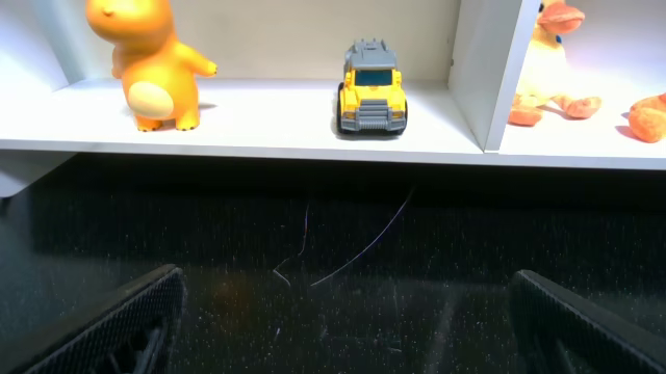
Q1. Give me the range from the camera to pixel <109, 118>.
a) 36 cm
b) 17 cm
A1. a

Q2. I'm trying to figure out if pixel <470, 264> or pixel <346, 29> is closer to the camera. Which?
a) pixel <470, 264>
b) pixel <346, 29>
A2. a

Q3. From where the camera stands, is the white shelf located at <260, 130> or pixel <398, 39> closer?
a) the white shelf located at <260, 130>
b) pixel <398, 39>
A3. a

